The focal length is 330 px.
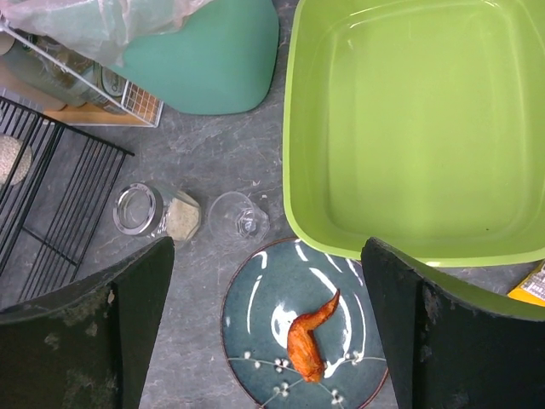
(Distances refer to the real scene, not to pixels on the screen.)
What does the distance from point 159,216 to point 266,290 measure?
165 mm

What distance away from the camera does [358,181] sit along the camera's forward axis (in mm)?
424

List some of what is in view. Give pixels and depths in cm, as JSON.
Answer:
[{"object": "plate", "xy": [255, 328], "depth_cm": 42.8}]

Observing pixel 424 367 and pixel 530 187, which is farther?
pixel 530 187

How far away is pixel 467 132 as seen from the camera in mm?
389

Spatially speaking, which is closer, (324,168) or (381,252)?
(381,252)

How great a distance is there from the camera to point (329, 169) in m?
0.440

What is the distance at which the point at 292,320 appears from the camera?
41.6 cm

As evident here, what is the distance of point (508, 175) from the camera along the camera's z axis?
1.197ft

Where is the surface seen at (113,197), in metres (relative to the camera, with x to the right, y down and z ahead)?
(-0.271, -0.013, 0.571)

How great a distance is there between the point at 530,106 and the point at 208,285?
450 mm

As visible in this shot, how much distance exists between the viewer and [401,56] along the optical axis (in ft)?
1.425

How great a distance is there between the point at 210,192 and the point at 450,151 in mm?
327

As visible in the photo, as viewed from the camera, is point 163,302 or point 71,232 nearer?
point 163,302

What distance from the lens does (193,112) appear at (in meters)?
0.522

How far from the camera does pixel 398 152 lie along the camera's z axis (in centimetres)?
41.4

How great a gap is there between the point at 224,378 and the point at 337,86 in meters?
0.425

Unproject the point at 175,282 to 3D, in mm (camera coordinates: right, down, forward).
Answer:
(-142, 116, 497)
